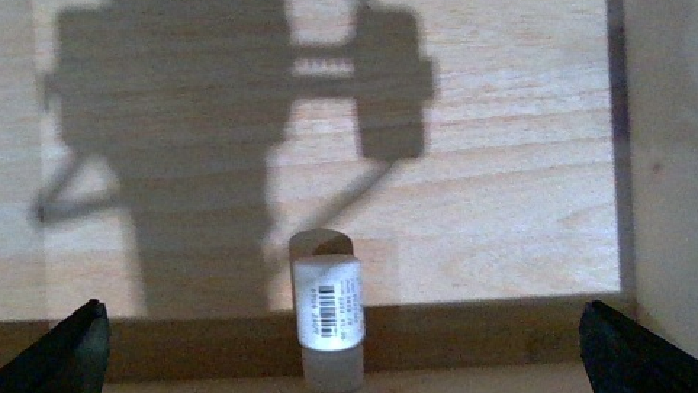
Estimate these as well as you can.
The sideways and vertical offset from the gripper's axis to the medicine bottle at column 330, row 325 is 0.3 inches right and 3.9 inches down.
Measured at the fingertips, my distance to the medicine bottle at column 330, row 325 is 5.7 inches.
